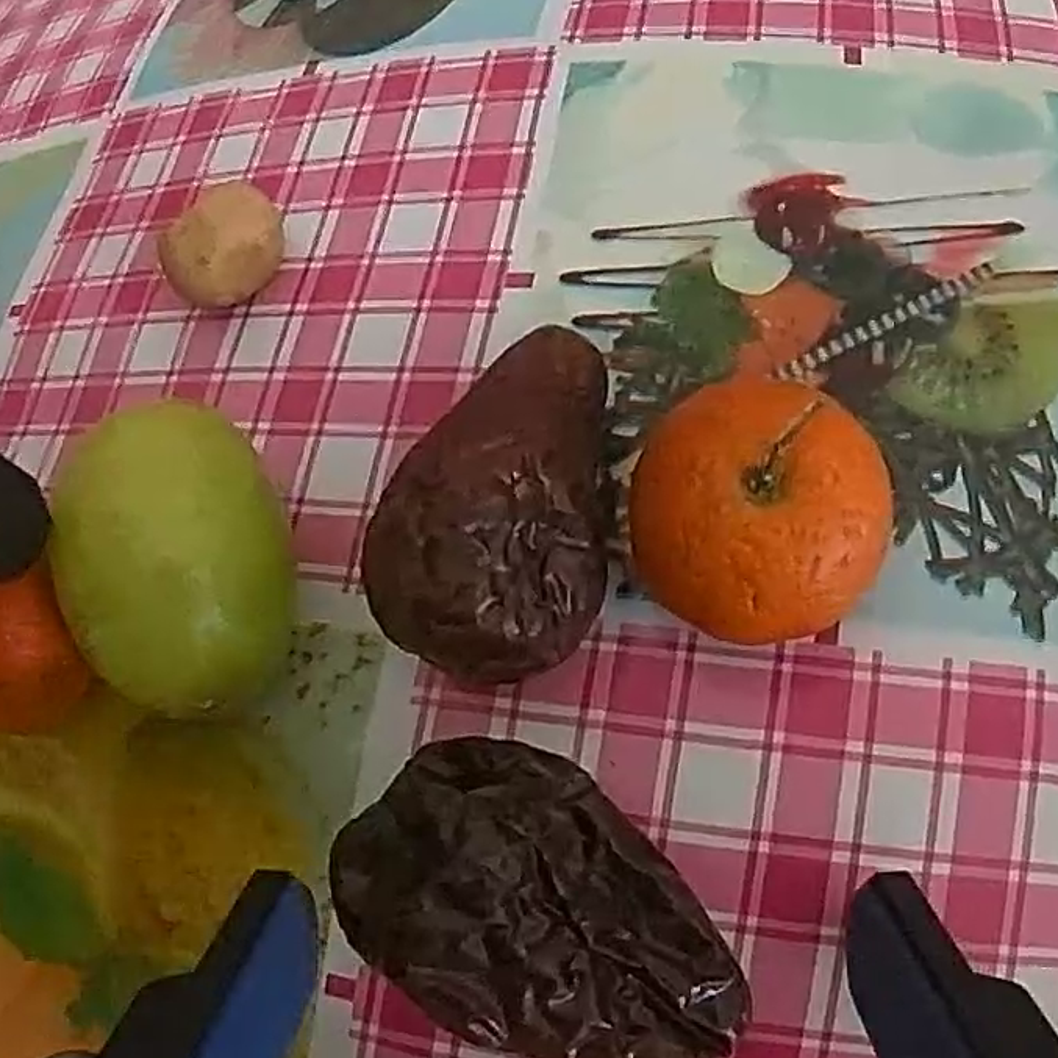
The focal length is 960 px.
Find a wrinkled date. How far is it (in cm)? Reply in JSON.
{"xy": [496, 888], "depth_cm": 10.6}
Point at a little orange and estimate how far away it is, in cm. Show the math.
Pixel: (755, 486)
Opposite edges: (760, 377), (760, 643)
Size in pixels = 643 - 377 = 266 px
Actual size ~ 3.5 cm
Distance from the camera = focal length * actual size / size in pixels = 960 * 3.5 / 266 = 12.6 cm
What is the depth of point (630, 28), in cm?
17.6
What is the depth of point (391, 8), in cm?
19.3
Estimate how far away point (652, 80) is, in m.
0.171
